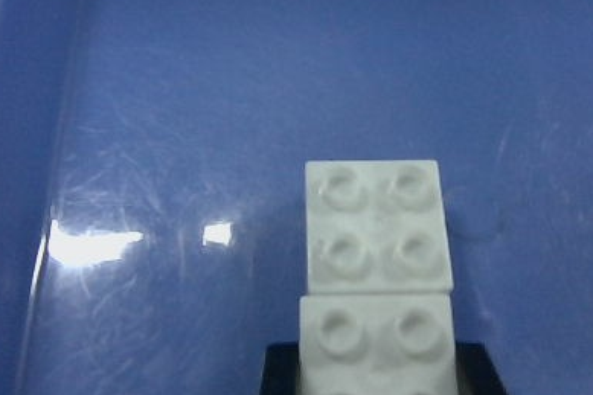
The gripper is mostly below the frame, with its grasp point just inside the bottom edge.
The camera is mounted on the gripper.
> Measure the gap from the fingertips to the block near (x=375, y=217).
0.040 meters
